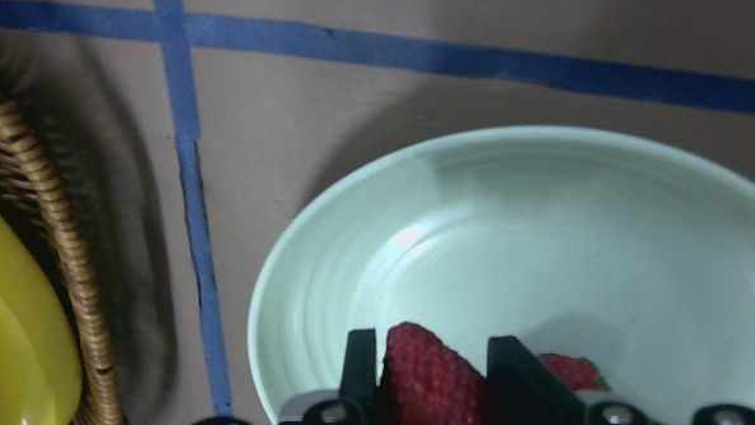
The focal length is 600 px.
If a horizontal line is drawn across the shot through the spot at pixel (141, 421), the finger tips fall above it.
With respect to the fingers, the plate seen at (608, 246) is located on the right.
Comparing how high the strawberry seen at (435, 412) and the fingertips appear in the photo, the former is lower.
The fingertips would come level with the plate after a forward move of 2.9 cm.
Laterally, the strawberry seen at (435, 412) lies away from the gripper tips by 0.2 cm left.
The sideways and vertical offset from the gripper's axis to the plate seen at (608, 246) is 5.3 cm right and 2.5 cm up.
